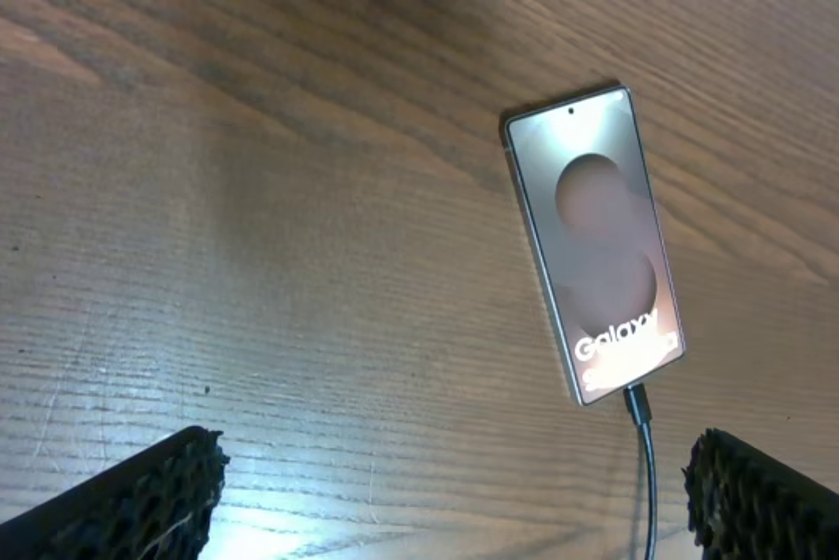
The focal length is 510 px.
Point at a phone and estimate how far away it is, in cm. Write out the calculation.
Pixel: (570, 140)
Edges: (563, 102), (636, 382)
Span in the image = √((636 − 563)² + (382 − 102)²) = 289 px
True span ≈ 16.1 cm
Distance from the camera = focal length × true span / span in the image = 510 × 16.1 / 289 = 28.4 cm
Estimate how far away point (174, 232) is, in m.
0.20
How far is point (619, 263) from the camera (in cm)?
28.1
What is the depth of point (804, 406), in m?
0.37
